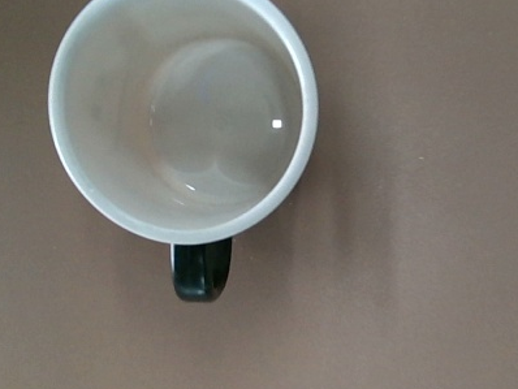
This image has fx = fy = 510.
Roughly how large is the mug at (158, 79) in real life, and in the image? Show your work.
Real size ≈ 9.6 cm
Edge pixels: (87, 4), (278, 205)
Apparent size = √((278 − 87)² + (205 − 4)²) = 277 px
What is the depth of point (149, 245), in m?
0.268
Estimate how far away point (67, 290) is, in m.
0.271
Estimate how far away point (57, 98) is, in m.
0.174
